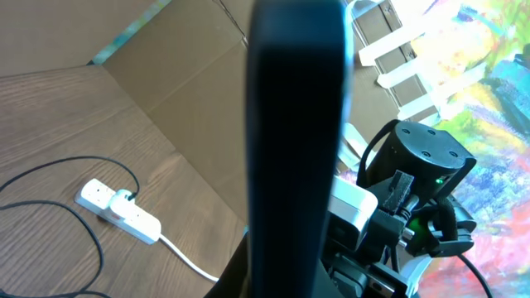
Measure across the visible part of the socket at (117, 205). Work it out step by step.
True size ≈ 20.3 cm
Endpoints: (84, 186), (161, 230)
Size in the image = √((161 - 84)² + (230 - 186)²) = 89 px
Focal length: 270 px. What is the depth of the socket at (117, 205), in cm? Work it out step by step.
Depth = focal length × true size / size in the image = 270 × 20.3 / 89 = 61.6 cm
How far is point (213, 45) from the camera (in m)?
0.862
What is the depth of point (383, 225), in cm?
14.8
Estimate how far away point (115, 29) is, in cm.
76.4
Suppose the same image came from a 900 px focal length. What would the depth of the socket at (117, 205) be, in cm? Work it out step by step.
Depth = focal length × true size / size in the image = 900 × 20.3 / 89 = 205.3 cm
